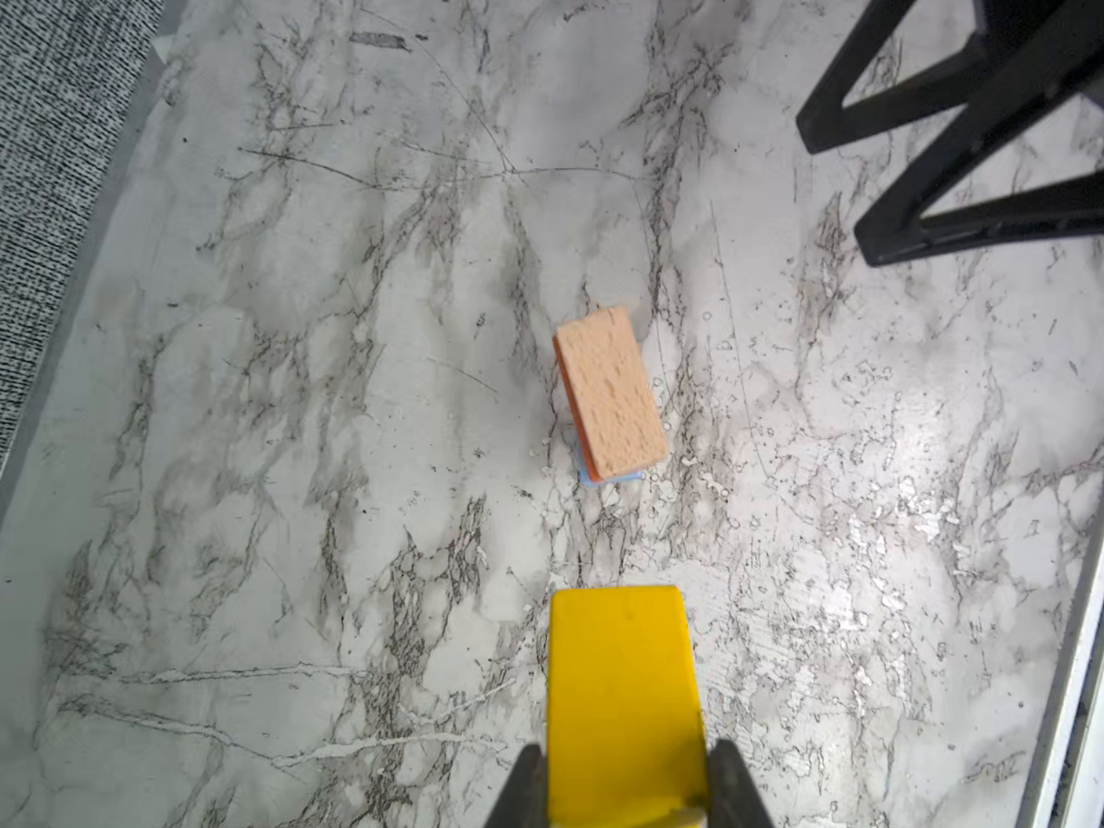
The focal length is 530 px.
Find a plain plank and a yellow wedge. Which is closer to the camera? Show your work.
Plain plank: at (610, 391), depth ≈ 20.5 cm
Yellow wedge: at (618, 685), depth ≈ 10.4 cm
Depths: 10.4 < 20.5
Closer to the camera: yellow wedge
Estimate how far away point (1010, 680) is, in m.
0.334
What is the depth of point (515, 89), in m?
0.370
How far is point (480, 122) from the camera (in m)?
0.370
